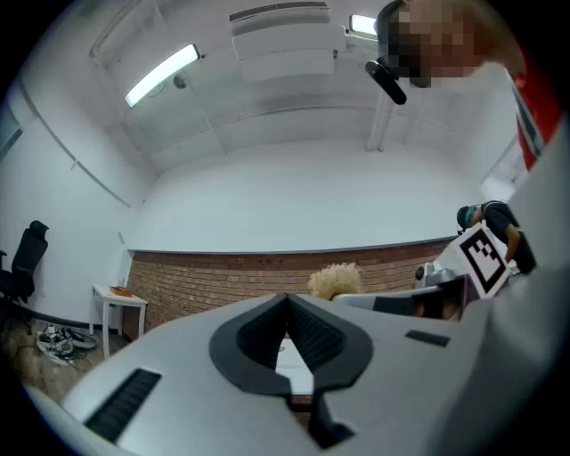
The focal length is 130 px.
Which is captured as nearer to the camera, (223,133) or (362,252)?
(362,252)

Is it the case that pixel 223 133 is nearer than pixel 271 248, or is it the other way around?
pixel 271 248

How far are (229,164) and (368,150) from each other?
2048mm

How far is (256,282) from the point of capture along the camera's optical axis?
3.828 ft

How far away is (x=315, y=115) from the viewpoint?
5.034 feet

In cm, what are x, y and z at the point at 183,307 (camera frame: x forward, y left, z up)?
(111.9, 110.0, -86.8)

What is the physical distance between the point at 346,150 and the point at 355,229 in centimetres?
124.5

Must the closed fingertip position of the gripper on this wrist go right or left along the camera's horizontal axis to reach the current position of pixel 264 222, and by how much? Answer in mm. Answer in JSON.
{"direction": "left", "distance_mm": 201}

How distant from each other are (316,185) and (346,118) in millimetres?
1242

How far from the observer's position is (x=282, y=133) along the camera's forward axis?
1.781 metres

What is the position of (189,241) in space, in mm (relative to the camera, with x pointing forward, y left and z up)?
(1309, 1064, -159)

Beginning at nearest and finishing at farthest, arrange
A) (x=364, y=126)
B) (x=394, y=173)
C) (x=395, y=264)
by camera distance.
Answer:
(x=395, y=264) → (x=394, y=173) → (x=364, y=126)

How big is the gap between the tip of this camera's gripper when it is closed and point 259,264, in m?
1.200

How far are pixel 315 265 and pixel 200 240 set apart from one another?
119.4 cm

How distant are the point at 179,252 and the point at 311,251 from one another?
4.758ft

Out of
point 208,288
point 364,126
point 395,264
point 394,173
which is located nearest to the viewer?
point 395,264

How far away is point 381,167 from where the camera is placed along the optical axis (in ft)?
4.699

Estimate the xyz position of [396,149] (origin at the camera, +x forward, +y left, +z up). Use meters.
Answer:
(1.583, -1.767, 1.243)

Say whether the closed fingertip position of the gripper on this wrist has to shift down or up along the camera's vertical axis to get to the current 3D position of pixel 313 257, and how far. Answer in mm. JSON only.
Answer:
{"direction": "down", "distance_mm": 225}

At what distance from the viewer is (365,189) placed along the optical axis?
131.4cm

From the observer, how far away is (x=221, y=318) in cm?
6.6

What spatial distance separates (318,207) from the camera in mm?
1282

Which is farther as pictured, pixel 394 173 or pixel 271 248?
pixel 394 173

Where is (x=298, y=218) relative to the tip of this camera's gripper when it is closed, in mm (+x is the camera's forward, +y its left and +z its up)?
(1142, -122, 137)

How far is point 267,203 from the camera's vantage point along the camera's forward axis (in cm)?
138.2

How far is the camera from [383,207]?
1186mm

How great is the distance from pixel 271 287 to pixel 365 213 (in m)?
1.126
